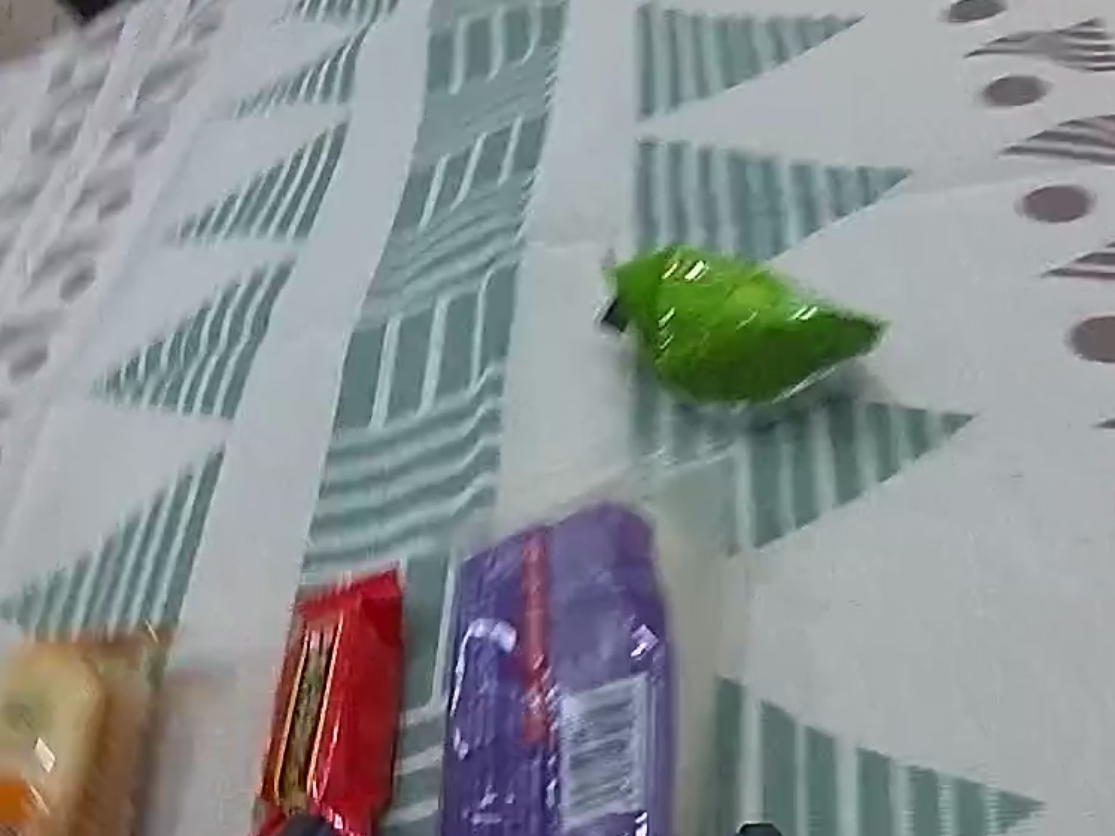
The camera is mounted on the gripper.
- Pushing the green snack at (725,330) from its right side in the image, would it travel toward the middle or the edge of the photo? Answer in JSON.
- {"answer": "the middle"}
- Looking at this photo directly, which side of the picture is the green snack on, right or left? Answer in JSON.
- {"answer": "right"}
